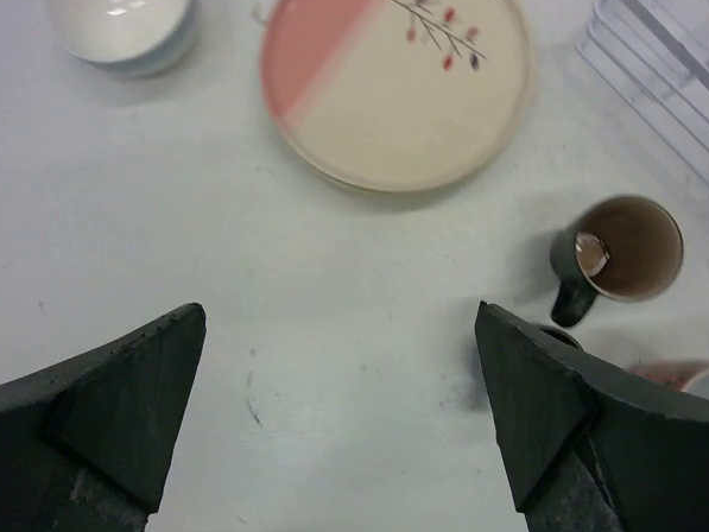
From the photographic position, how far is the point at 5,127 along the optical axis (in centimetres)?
41.5

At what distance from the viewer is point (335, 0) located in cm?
35.7

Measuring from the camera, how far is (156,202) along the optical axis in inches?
15.71

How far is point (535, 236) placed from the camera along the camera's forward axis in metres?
0.372

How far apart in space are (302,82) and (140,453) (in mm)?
305

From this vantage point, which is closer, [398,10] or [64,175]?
[398,10]

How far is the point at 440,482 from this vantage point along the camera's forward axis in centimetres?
36.4

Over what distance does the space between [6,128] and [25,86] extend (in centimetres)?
4.2

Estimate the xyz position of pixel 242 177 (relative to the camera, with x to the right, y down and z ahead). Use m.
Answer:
(-0.095, -0.075, 0.394)

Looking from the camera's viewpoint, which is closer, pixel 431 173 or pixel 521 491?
pixel 521 491

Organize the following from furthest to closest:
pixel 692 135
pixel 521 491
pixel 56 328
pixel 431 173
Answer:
pixel 56 328
pixel 692 135
pixel 431 173
pixel 521 491

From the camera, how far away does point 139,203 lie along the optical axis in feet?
1.312

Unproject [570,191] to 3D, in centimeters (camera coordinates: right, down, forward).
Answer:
(17.6, -6.0, 37.2)

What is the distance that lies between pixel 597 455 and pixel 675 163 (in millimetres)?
383

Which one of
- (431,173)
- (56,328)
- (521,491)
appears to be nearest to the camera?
(521,491)

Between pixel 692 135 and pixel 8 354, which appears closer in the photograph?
pixel 692 135

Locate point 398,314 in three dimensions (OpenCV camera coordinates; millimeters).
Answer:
(36, 39, 376)

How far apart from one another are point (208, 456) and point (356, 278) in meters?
0.190

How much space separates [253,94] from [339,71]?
3.48 inches

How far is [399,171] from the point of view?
1.122 ft

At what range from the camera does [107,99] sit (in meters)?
0.409

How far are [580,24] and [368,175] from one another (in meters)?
0.229

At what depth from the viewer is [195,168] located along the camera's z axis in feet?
1.307
